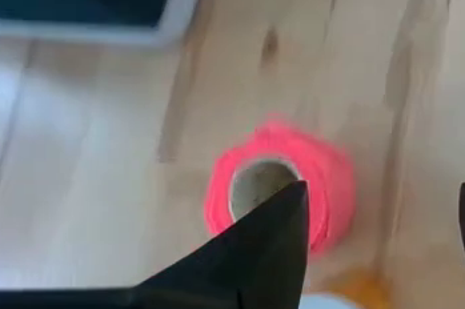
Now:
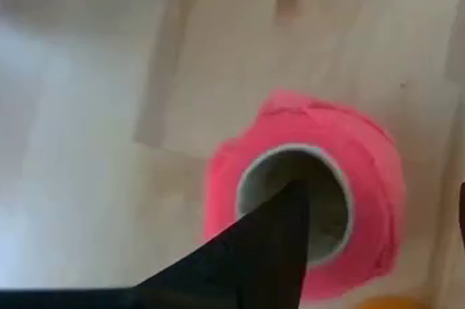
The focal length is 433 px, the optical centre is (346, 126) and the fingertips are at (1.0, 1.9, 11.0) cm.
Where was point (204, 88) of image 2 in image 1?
[208, 120]
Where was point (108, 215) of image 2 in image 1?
[133, 217]
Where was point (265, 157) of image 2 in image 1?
[251, 167]
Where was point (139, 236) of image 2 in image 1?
[157, 231]
